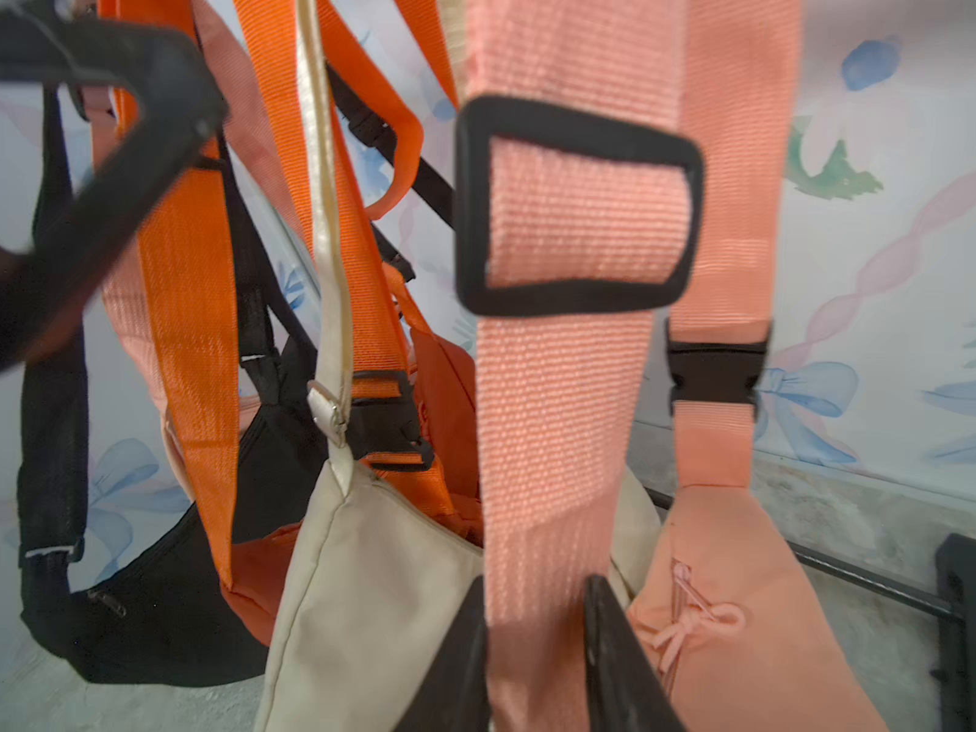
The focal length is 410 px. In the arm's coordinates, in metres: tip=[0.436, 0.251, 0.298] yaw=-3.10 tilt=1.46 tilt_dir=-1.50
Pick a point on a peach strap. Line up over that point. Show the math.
Peach strap: at (587, 217)
Where the gripper would land: (550, 599)
Offset right in the image: about 0.020 m
Offset up in the image: about 0.012 m
Image right, in the arm's axes = (cos(yaw), sin(yaw)) = (cos(-3.10), sin(-3.10)) = (-0.999, -0.042)
Image up, in the arm's axes = (-sin(yaw), cos(yaw)) = (0.042, -0.999)
Move = offset right * image right + offset up * image up = 0.020 * (-0.999, -0.042) + 0.012 * (0.042, -0.999) = (-0.019, -0.013) m
Goal = tip + move = (0.436, 0.251) + (-0.019, -0.013) = (0.417, 0.238) m
Distance to move = sqrt((-0.019)^2 + (-0.013)^2) = 0.023 m
Lined up to begin with (within 0.02 m)? 0.023 >= 0.02, so no
